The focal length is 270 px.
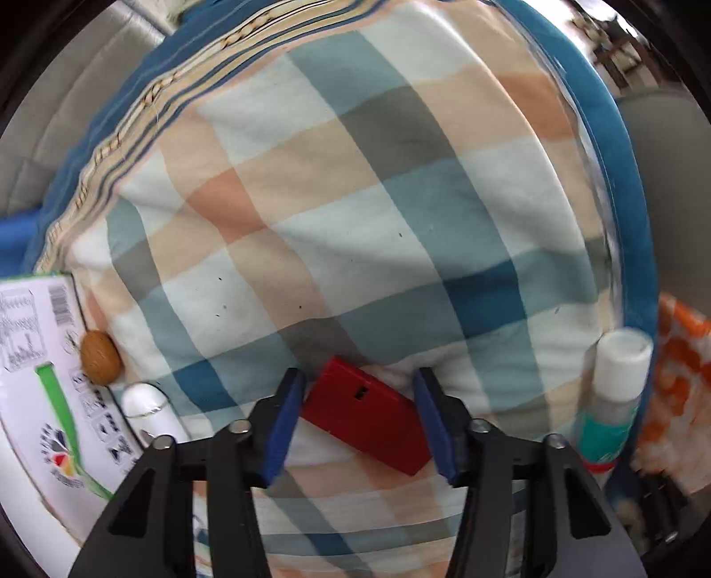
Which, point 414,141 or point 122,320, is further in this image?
point 122,320

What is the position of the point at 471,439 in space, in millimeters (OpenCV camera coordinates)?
(36, 43, 71)

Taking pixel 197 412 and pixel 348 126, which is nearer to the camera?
pixel 348 126

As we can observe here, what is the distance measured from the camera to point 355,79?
72 millimetres

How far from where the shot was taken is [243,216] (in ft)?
0.33

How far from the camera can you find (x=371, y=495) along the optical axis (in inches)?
5.58

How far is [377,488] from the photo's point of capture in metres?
0.14

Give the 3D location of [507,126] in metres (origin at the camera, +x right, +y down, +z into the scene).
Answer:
(0.056, -0.065, 0.074)

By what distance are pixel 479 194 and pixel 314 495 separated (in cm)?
19.1

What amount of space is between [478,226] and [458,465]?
0.08 metres

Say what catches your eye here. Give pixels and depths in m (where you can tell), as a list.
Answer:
- flat red rectangular case (369, 420): 0.120 m
- white rounded earbud-style case (149, 407): 0.129 m
- carton (40, 356)

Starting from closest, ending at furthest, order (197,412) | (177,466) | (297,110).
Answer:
(177,466) < (297,110) < (197,412)

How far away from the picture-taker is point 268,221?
0.328 feet

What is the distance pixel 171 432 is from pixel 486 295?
0.20 meters

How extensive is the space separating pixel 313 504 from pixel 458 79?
0.24 metres

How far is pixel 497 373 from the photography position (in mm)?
116

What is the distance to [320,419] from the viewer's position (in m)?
0.12

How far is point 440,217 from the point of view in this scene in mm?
93
